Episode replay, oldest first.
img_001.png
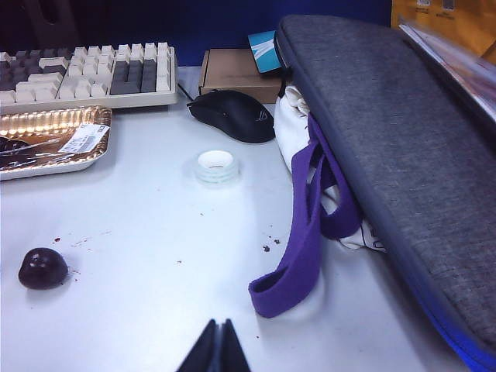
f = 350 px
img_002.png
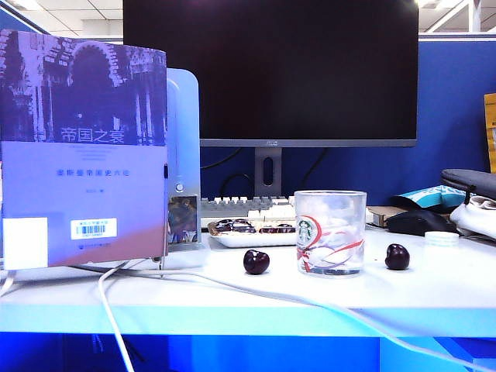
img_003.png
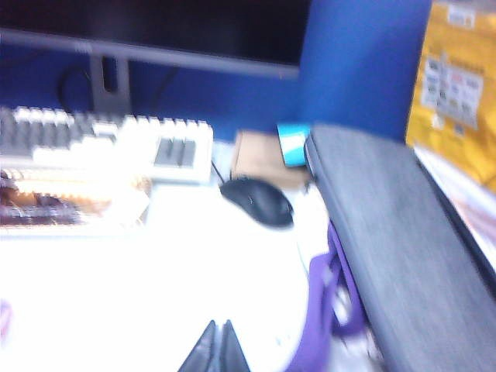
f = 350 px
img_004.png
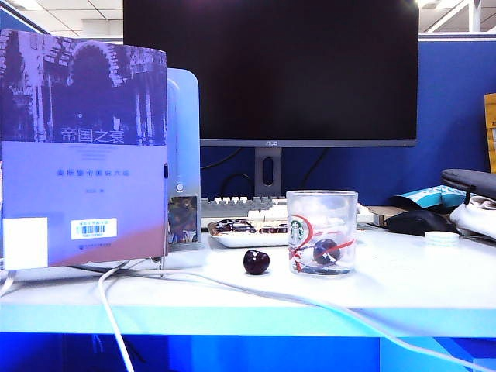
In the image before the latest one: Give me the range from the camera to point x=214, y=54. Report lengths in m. Around 0.500 metres
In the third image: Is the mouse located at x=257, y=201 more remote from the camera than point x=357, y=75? No
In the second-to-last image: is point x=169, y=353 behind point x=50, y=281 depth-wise No
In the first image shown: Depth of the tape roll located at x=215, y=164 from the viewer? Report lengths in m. Around 0.365 metres
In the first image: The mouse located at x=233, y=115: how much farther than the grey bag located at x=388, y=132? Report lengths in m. Around 0.143 metres
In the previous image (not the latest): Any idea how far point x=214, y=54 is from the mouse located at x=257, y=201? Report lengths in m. Around 0.219 metres
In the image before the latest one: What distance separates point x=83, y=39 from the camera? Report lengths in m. Around 0.483 metres
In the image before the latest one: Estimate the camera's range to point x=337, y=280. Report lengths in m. Around 0.315 metres
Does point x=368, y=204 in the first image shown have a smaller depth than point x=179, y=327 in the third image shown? Yes
